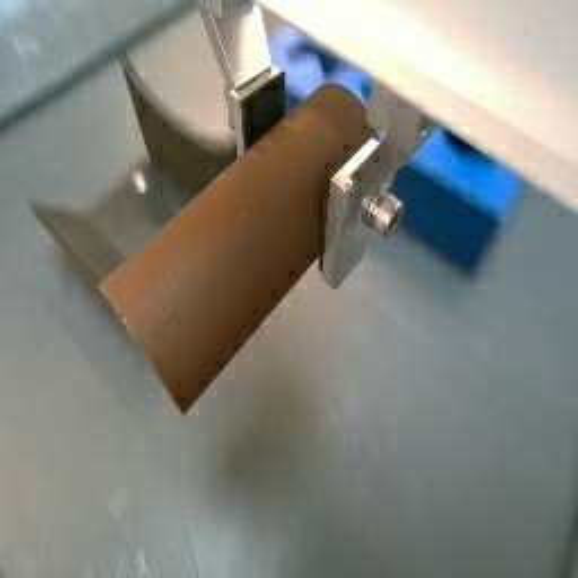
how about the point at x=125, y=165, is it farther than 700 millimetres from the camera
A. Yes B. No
B. No
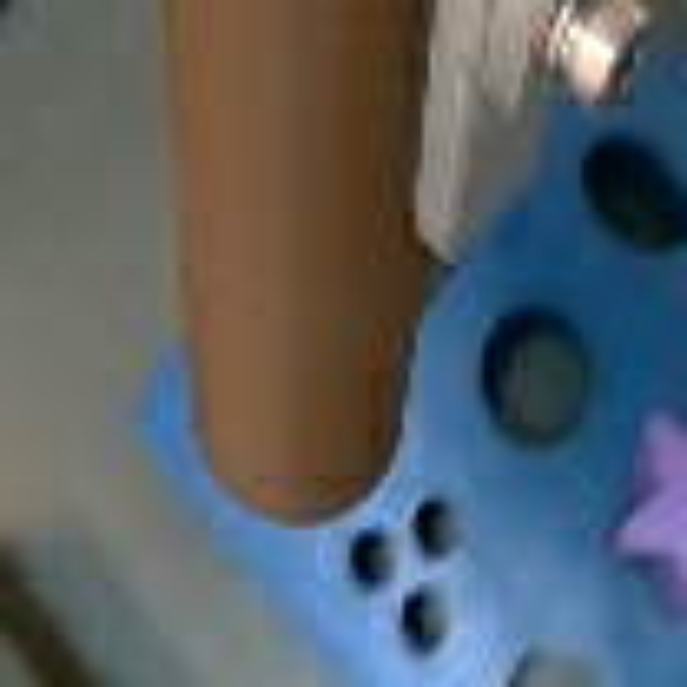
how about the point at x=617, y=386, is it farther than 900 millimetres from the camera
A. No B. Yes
A. No
